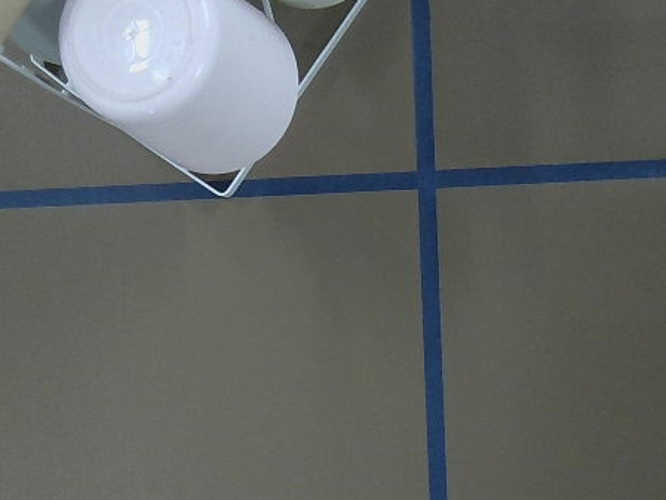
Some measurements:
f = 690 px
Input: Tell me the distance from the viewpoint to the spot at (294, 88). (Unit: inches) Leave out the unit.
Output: 11.6
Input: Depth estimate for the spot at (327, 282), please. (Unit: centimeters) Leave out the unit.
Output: 38.8
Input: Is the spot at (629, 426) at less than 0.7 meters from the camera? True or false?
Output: True
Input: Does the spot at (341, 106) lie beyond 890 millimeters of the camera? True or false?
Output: False
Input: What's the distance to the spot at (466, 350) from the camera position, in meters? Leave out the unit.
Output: 0.386
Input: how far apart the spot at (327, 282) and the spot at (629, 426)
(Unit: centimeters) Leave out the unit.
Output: 18.4
